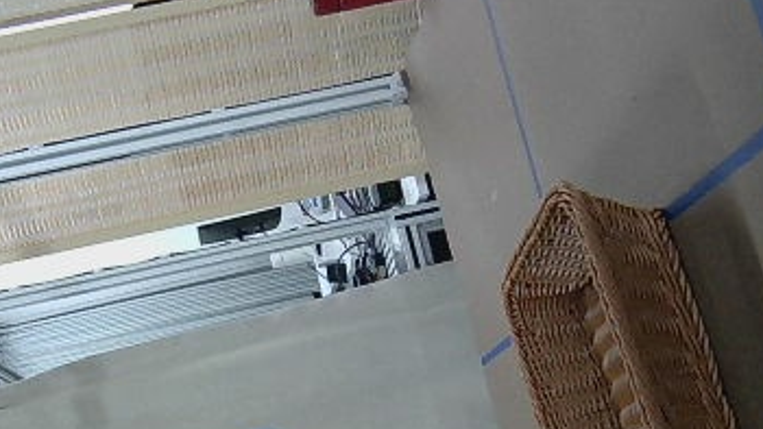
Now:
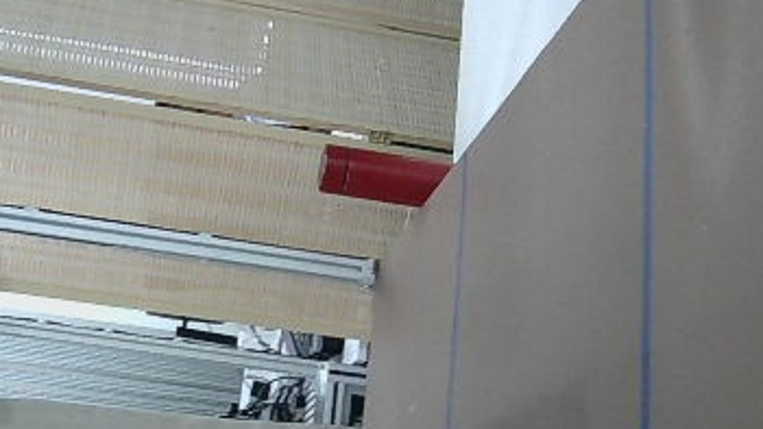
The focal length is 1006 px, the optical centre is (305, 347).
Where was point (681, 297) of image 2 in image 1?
out of view
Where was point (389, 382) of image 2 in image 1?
[460, 185]
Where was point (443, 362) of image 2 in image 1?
[511, 128]
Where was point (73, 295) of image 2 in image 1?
[117, 232]
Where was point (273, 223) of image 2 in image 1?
[285, 86]
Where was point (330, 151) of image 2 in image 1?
out of view
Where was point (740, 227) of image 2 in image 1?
out of view
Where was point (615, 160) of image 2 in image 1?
out of view
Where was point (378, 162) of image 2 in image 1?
out of view
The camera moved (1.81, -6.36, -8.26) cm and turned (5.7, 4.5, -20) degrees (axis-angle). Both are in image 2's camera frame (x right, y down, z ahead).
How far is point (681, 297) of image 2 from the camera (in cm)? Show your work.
Same point in image 1: out of view, so can't triangulate
Estimated depth ≈ 59.5 cm
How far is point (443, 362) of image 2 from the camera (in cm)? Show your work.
Same point in image 1: (511, 128)
Lens distortion: small
With the camera's turn undone = (511, 128) rotated by (-5.7, -4.5, 20) degrees = (473, 299)
Disparity in y = 299 − 362 = -63 px
Pixels from centre = 299 − 347 = -48 px
Depth = (focal length × move down − pixels from centre × move ahead) / disparity = (1006 × (-6.36) − (-48) × (-8.26)) / (-63) = (-6398.16 − 396.48) / (-63) = -6794.64 / (-63) = 107.9 cm
